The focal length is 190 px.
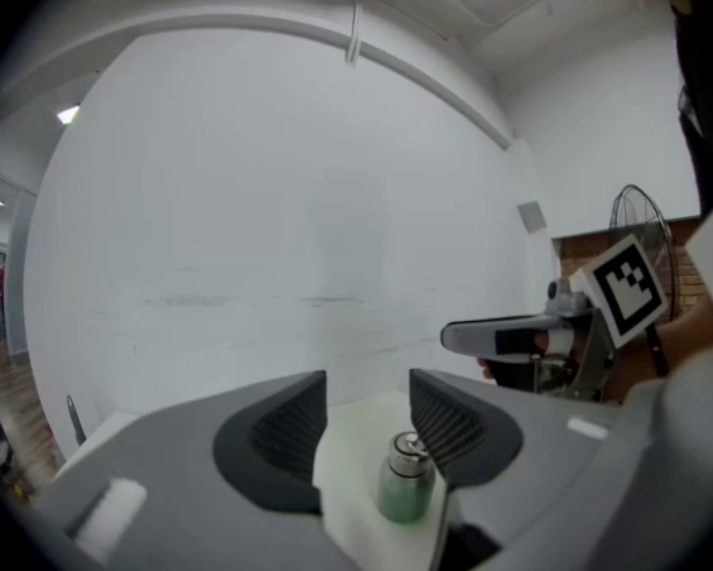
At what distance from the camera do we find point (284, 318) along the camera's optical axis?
0.42 meters

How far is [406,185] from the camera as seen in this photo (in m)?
0.58

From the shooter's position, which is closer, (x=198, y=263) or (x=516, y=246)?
(x=198, y=263)

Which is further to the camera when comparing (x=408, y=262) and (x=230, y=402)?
(x=408, y=262)

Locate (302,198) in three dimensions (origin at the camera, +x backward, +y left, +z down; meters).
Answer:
(-0.444, 0.137, -0.215)

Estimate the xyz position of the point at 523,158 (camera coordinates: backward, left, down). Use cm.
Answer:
(-90.9, -116.8, -90.2)

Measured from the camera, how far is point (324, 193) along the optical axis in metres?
0.47

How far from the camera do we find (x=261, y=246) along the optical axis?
0.41 meters

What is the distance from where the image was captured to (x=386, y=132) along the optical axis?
557 millimetres

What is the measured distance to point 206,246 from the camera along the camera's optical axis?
1.171 ft

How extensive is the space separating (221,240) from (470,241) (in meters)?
0.84

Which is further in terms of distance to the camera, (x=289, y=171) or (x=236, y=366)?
(x=289, y=171)

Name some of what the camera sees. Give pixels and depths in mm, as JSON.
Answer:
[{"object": "metal lid", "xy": [408, 449], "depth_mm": 174}]

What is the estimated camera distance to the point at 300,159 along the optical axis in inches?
17.41

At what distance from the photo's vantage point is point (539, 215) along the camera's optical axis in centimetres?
88.3

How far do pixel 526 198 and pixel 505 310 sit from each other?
0.79 meters

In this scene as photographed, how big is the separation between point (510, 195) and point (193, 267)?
5.121 ft

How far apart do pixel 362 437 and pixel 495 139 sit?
5.720ft
